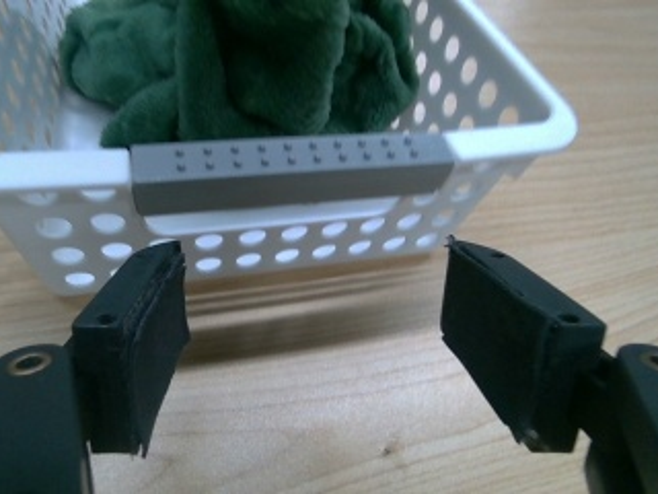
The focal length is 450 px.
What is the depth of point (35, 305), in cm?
15.8
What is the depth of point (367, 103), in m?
0.195
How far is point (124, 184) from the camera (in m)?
0.100
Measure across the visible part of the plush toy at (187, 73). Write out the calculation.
Actual span ≈ 15.7 cm
Edges: (64, 73), (414, 73)
Apparent span = 414 - 64 = 350 px
